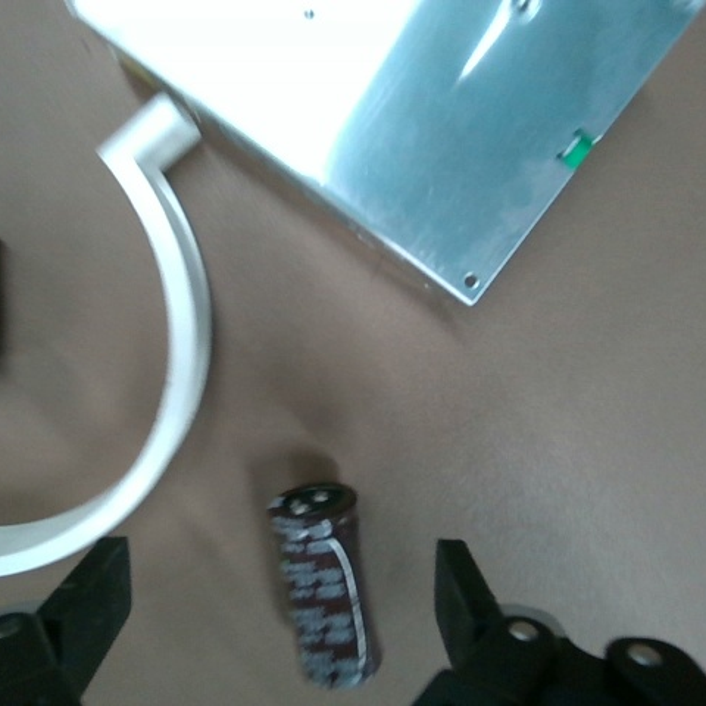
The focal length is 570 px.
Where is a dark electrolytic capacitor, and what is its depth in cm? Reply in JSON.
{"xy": [325, 581], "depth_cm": 18.2}
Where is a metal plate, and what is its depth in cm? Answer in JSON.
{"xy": [433, 118], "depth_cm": 14.6}
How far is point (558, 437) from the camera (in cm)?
19.8
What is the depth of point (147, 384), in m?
0.19
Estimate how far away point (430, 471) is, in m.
0.20
